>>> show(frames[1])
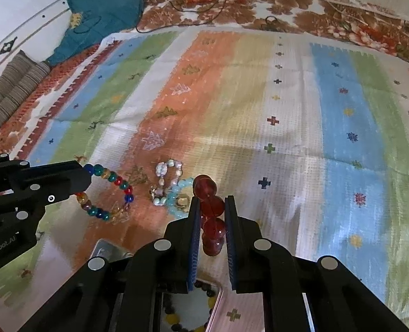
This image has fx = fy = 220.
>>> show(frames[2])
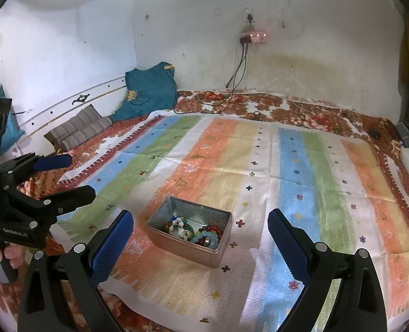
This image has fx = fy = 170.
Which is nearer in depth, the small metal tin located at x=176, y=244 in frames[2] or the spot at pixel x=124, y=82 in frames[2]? small metal tin located at x=176, y=244 in frames[2]
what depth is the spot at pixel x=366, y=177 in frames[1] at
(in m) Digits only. 0.25
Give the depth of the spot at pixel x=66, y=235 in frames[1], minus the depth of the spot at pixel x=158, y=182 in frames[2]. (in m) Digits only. -0.21
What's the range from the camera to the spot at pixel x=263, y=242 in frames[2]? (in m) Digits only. 0.31
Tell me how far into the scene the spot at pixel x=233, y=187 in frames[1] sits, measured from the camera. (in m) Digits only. 0.29
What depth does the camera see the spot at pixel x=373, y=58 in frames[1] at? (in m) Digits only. 0.41
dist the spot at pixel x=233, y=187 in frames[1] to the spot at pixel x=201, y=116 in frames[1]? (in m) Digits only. 0.15
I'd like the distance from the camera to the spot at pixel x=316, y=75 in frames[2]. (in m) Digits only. 0.78
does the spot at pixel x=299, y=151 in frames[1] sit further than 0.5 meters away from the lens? No.
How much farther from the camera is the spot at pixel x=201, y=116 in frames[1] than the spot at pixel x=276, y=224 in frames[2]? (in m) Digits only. 0.27
